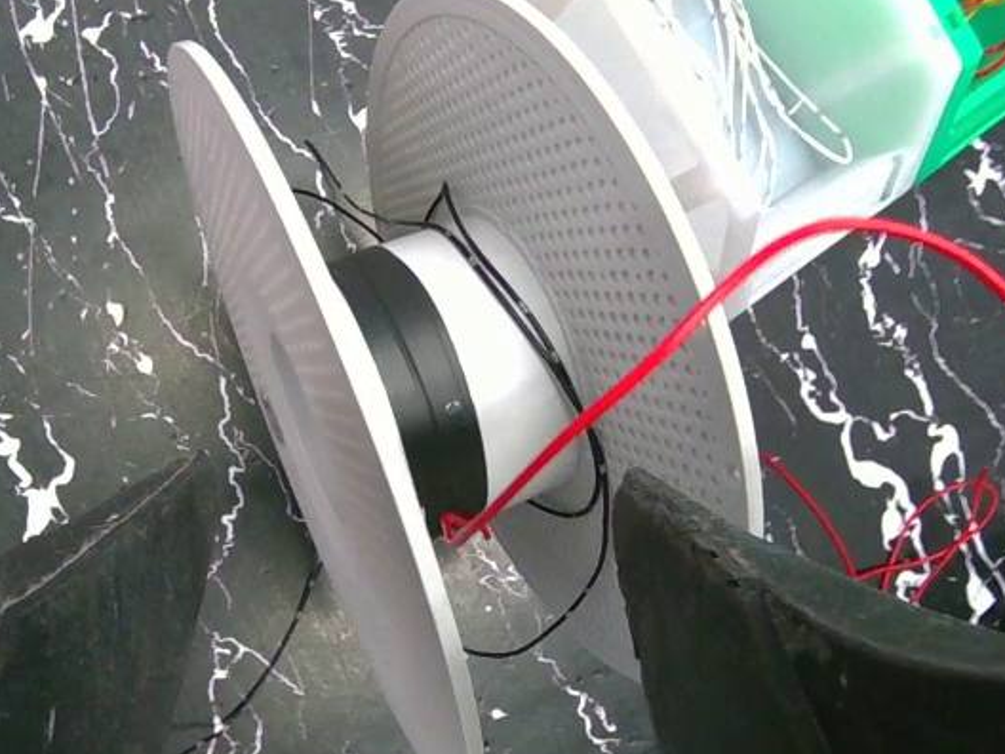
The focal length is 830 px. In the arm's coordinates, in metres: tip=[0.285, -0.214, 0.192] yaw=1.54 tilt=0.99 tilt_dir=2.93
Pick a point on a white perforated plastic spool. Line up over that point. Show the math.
White perforated plastic spool: pixel (520, 376)
Spot straight below the gripper: (407, 480)
Gap right in the picture: about 0.036 m
Gap up in the picture: about 0.023 m
Picture right, in the arm's axes = (cos(yaw), sin(yaw)) = (cos(1.54), sin(1.54)) = (0.031, 1.000)
Picture up, in the arm's axes = (-sin(yaw), cos(yaw)) = (-1.000, 0.031)
Move = gap right * picture right + gap up * picture up = 0.036 * (0.031, 1.000) + 0.023 * (-1.000, 0.031) = (-0.022, 0.037) m
Goal = tip + move = (0.285, -0.214) + (-0.022, 0.037) = (0.263, -0.177) m
Length of the move = sqrt((-0.022)^2 + 0.037^2) = 0.043 m
Already lined up (within 0.02 m)? 0.043 >= 0.02, so no
